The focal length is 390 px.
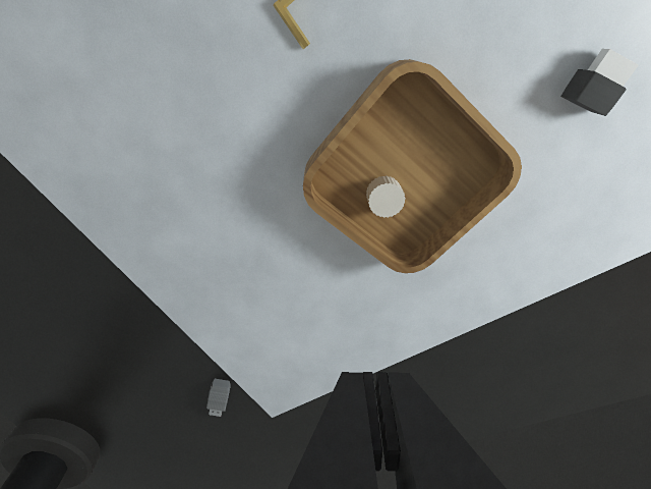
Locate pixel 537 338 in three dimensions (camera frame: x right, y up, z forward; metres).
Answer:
(0.192, -0.085, 0.351)

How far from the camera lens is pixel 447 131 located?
0.259 meters

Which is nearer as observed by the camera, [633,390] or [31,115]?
[31,115]

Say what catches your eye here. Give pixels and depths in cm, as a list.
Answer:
- USB stick (218, 396): 36.6 cm
- tray (418, 159): 26.8 cm
- plug (600, 83): 23.2 cm
- cap (385, 197): 26.4 cm

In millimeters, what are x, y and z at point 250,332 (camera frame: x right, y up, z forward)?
(-66, -78, 342)

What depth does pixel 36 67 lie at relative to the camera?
0.240m

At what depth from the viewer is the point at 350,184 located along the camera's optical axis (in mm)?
276

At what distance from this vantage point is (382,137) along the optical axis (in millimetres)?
260

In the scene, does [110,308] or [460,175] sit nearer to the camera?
[460,175]

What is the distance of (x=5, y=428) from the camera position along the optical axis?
1.695 metres

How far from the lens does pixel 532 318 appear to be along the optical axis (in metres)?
0.340

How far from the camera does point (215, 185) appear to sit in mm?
278

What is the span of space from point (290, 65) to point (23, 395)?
0.398 m

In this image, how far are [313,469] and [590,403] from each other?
0.446 metres

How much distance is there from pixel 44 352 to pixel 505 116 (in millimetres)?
427

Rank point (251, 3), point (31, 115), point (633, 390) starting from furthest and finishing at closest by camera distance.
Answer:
point (633, 390) → point (31, 115) → point (251, 3)

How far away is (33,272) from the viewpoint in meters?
0.311

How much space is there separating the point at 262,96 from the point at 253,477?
41.3 cm
